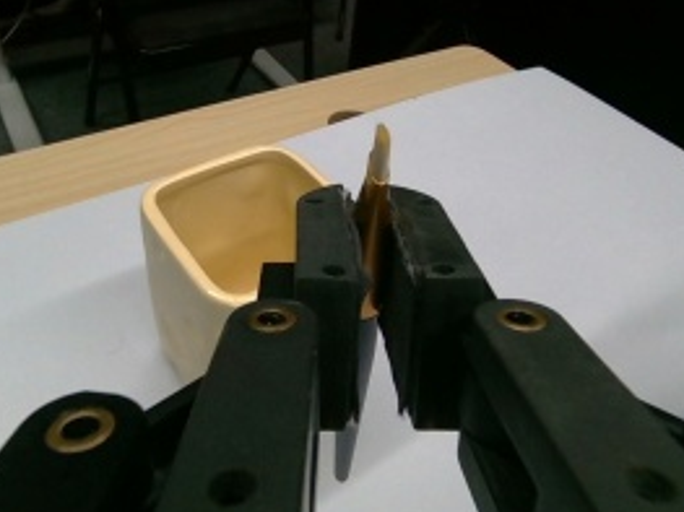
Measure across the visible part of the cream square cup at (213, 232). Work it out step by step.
Physical span ≈ 9.7 cm
Edges: (155, 306), (279, 149)
Span in pixels = √((279 − 155)² + (306 − 149)²) = 200 px
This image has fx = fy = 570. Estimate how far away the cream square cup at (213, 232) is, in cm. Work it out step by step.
Depth = focal length × physical span / span in pixels = 570 × 9.7 / 200 = 27.6 cm
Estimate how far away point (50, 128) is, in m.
1.477
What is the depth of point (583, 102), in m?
0.575
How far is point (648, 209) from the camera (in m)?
0.464
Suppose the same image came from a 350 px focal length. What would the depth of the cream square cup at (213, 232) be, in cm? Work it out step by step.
Depth = focal length × physical span / span in pixels = 350 × 9.7 / 200 = 17.0 cm
